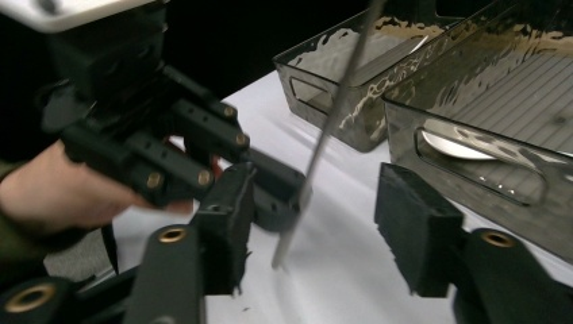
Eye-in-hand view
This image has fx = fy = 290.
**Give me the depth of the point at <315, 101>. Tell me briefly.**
About 32.8 cm.

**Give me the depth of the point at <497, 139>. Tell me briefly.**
About 16.4 cm.

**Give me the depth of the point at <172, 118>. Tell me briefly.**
About 17.7 cm.

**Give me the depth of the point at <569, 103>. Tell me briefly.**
About 26.6 cm.

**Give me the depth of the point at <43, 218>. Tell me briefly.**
About 20.7 cm.

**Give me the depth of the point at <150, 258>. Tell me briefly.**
About 6.3 cm.

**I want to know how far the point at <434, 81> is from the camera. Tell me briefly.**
Looks like 26.1 cm.

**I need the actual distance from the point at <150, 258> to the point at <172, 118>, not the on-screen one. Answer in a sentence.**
The distance is about 12.9 cm.

